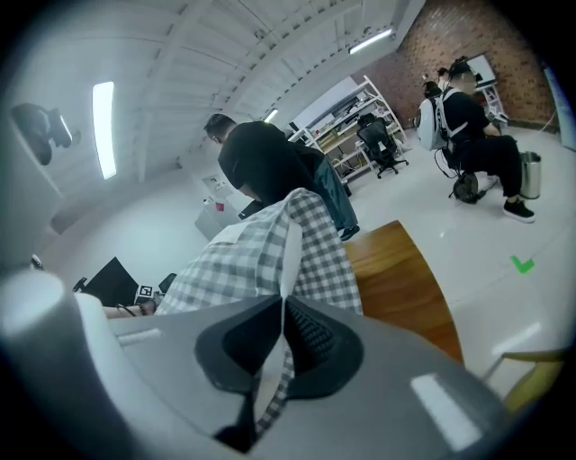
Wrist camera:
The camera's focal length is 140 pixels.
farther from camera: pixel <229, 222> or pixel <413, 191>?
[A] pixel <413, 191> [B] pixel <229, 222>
[B]
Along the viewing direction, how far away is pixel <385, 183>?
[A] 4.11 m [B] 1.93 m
[B]
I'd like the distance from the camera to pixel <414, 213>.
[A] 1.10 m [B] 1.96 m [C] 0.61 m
[A]
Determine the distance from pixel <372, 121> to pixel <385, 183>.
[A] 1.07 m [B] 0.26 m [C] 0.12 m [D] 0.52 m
[A]
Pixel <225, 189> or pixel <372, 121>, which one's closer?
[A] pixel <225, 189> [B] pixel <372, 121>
[B]
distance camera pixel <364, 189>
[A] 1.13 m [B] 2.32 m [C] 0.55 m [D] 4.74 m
[B]
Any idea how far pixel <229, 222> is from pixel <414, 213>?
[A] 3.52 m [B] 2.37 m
[B]
